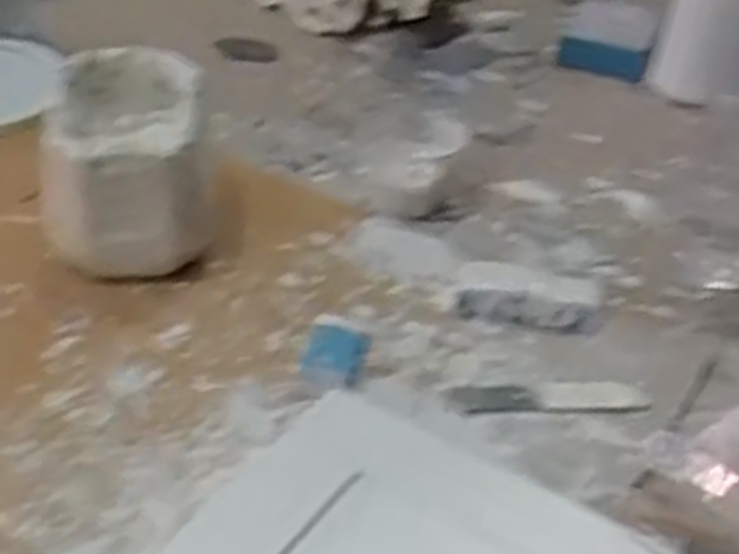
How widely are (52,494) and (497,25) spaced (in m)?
0.593

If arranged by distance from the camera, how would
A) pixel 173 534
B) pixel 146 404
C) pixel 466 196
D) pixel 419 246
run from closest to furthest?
pixel 173 534 < pixel 146 404 < pixel 419 246 < pixel 466 196

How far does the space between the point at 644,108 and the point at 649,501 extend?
39.8 cm

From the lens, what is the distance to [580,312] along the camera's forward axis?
56.1 centimetres

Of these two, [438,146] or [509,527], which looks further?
[438,146]

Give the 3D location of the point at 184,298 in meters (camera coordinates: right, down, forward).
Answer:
(-0.096, 0.011, 0.564)

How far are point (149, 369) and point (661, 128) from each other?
0.424m

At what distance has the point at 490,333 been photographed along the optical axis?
0.558 meters

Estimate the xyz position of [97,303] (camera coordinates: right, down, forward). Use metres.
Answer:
(-0.139, 0.014, 0.555)

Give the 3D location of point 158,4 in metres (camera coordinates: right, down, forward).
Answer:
(-0.174, -0.225, 0.895)

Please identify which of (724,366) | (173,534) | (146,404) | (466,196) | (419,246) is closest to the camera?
(173,534)

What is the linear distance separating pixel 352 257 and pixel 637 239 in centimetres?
17.7

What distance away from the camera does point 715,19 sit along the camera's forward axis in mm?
780

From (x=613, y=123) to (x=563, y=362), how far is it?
28.4 cm

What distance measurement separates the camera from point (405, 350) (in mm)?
546

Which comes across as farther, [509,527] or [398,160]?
[398,160]

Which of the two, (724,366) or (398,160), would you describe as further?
(398,160)

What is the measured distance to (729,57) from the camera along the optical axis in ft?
2.666

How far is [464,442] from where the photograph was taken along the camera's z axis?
487mm

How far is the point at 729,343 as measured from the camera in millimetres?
577

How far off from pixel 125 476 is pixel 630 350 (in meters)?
0.260

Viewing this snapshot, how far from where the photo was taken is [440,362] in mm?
540

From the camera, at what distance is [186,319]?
0.548 metres
